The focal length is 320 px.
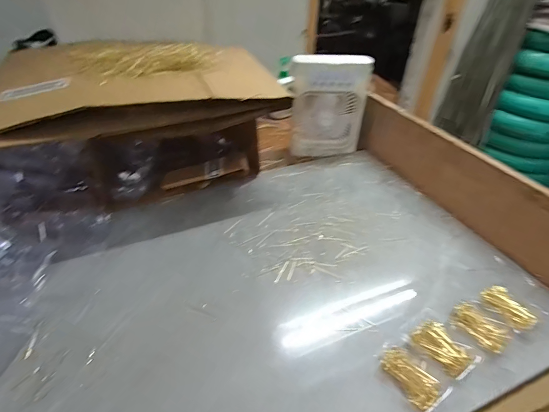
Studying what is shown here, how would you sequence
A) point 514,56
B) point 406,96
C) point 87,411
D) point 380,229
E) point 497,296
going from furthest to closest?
point 406,96 → point 514,56 → point 380,229 → point 497,296 → point 87,411

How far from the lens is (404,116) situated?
73.0 centimetres

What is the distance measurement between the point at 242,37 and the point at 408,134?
0.576 m

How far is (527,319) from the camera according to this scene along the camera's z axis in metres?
0.472

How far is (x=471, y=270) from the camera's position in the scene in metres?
0.570

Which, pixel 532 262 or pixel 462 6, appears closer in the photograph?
pixel 532 262

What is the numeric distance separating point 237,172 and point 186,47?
28.6cm

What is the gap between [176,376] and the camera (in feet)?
1.387

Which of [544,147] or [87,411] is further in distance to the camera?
[544,147]

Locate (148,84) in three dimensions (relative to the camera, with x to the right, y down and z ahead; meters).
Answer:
(-0.257, -0.247, 0.646)

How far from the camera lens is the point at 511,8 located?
4.172ft

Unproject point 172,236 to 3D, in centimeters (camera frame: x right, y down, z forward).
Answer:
(-20.0, 5.9, 62.2)

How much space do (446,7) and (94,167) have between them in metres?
1.475

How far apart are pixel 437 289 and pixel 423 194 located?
0.938 ft

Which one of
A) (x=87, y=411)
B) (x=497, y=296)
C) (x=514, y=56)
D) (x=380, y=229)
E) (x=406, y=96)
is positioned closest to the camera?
(x=87, y=411)

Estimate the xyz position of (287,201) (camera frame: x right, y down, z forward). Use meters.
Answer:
(0.030, -0.011, 0.726)

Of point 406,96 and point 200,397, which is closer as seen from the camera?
point 200,397

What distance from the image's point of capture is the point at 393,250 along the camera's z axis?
1.993 feet

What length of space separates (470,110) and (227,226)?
4.473ft

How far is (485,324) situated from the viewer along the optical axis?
473mm

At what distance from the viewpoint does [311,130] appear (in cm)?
91.0

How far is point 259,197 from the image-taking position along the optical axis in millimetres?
721

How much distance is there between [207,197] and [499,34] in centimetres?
139.5
